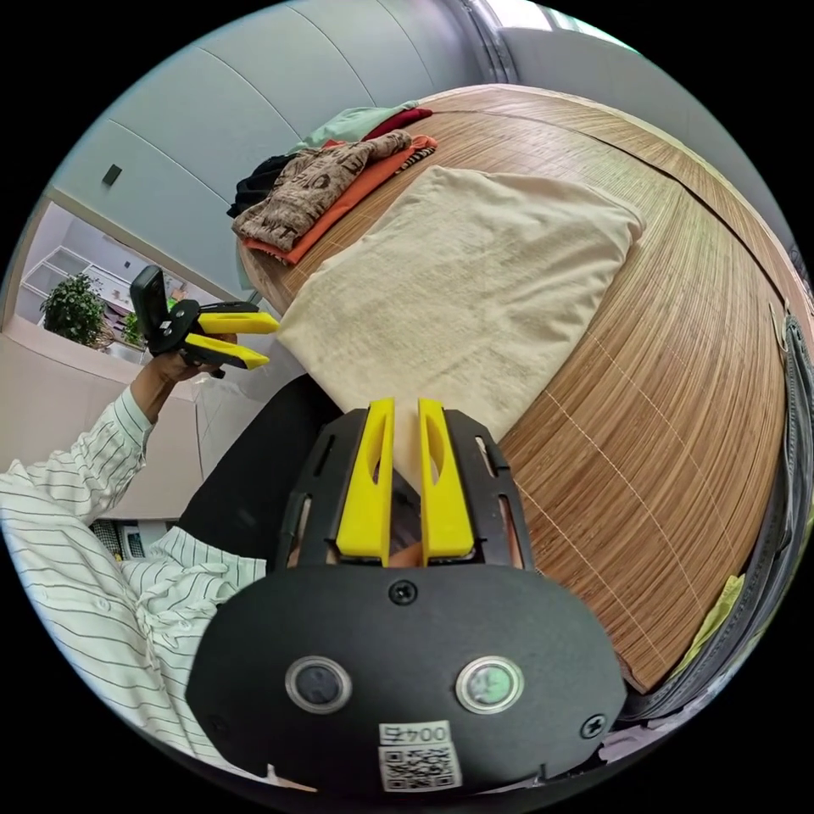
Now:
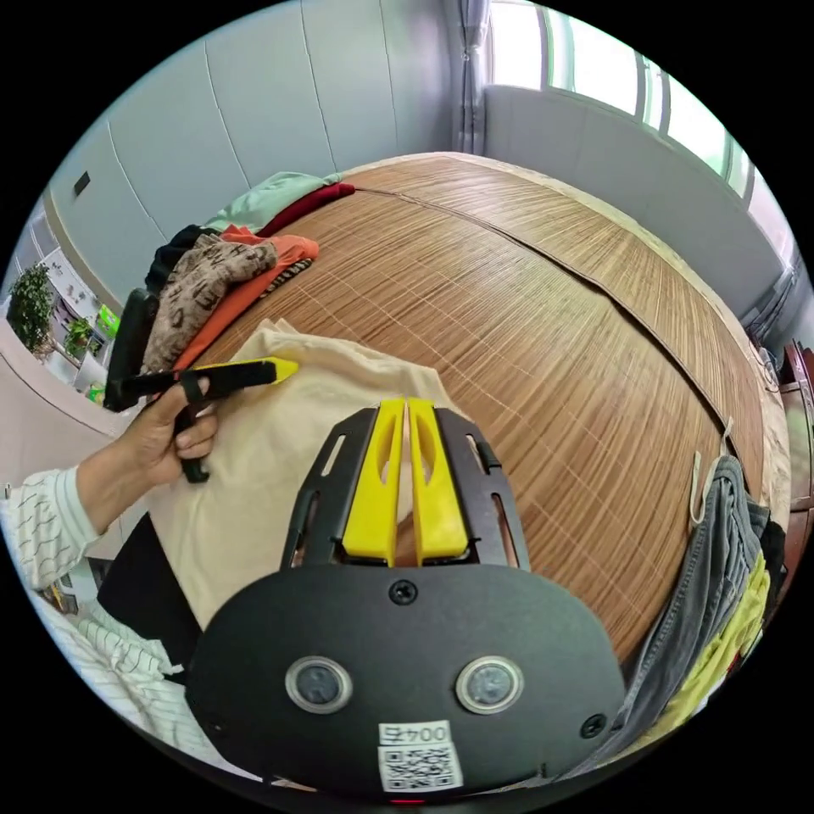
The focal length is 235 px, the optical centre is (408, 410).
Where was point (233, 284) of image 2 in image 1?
[371, 159]
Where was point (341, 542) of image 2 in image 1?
on the gripper
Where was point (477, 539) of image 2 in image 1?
on the gripper
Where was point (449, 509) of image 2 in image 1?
moved
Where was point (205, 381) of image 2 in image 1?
moved
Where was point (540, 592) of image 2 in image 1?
on the gripper
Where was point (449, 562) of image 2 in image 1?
on the gripper
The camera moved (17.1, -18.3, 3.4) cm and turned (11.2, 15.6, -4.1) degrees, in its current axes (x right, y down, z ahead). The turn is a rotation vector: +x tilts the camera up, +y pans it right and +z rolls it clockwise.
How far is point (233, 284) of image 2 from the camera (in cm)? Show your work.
Same point in image 1: (371, 159)
Lens distortion: too large to triangulate
Estimated depth: about 29.0 cm
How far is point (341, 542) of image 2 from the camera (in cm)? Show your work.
Same point in image 1: it moves with the camera, so can't triangulate
Estimated depth: about 6.0 cm
